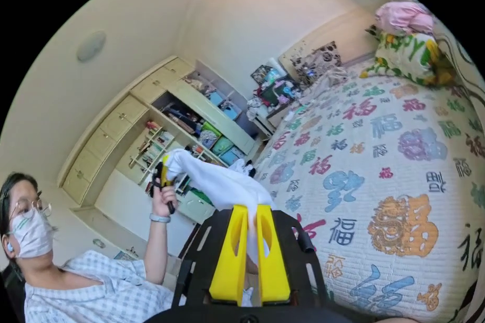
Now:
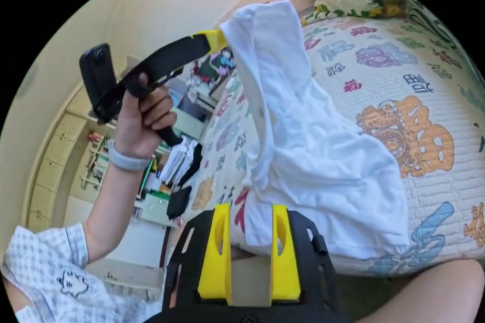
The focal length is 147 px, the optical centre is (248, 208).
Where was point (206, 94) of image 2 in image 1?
[264, 117]
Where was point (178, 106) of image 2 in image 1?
[235, 120]
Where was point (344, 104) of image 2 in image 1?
[375, 189]
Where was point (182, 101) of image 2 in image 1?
[239, 115]
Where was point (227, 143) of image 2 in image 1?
[281, 181]
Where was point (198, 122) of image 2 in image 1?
[250, 139]
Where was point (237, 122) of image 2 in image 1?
[292, 166]
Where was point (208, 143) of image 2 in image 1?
[263, 172]
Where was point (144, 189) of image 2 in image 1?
[187, 186]
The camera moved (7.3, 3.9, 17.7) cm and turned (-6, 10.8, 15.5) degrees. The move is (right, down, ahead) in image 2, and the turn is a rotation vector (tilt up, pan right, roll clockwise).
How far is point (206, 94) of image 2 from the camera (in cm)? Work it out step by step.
In image 1: (264, 117)
Lens distortion: too large to triangulate
Depth ≈ 192.6 cm
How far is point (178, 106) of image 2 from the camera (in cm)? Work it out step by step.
In image 1: (235, 120)
Lens distortion: too large to triangulate
Depth ≈ 253.4 cm
